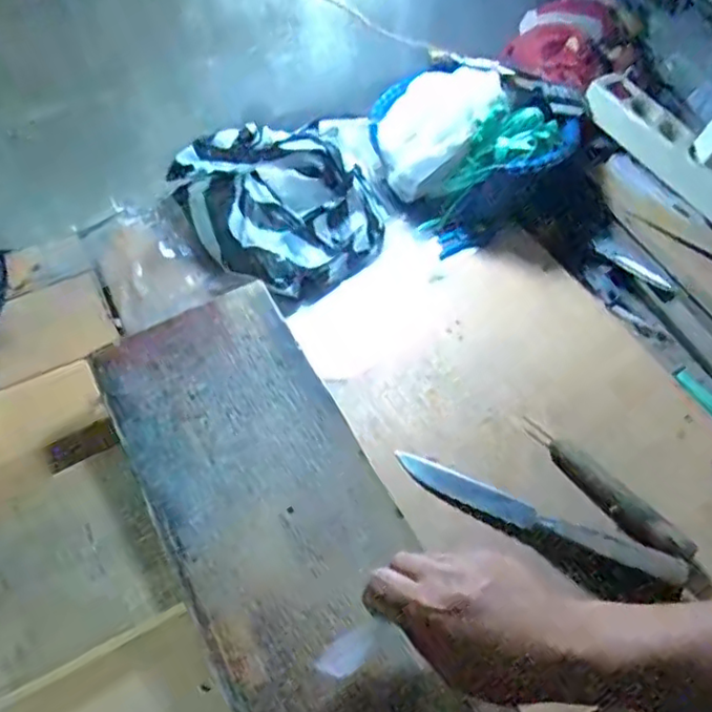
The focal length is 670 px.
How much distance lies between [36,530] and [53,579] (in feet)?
0.167

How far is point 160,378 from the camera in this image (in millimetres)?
599

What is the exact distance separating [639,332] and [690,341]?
5.3 centimetres

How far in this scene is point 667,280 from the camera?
2.355 ft

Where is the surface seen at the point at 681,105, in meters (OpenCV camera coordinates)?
(0.401, -0.309, 0.825)

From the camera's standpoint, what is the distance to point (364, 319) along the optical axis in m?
0.716

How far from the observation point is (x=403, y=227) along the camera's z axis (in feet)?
2.556

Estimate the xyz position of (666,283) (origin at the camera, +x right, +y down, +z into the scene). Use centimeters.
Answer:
(33.3, -7.8, 71.8)

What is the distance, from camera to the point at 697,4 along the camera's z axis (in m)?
0.733

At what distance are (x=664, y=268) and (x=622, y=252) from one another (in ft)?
0.160

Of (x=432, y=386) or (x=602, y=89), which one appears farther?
(x=602, y=89)

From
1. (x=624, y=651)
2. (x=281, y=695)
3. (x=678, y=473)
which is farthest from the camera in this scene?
(x=678, y=473)

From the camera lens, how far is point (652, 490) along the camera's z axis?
576mm

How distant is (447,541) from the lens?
1.843 feet

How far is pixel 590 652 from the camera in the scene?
0.384 m

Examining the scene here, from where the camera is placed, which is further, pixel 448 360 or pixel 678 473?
pixel 448 360

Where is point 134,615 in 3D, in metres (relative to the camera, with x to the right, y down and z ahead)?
(-0.167, 0.196, 0.505)

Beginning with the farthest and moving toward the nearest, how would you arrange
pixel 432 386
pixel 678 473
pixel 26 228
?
pixel 26 228
pixel 432 386
pixel 678 473

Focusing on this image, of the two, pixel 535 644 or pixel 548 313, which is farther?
pixel 548 313

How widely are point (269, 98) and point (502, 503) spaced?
531 millimetres

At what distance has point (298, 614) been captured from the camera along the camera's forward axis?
0.501 metres

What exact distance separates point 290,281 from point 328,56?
0.877 feet

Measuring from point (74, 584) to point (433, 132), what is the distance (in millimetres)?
554
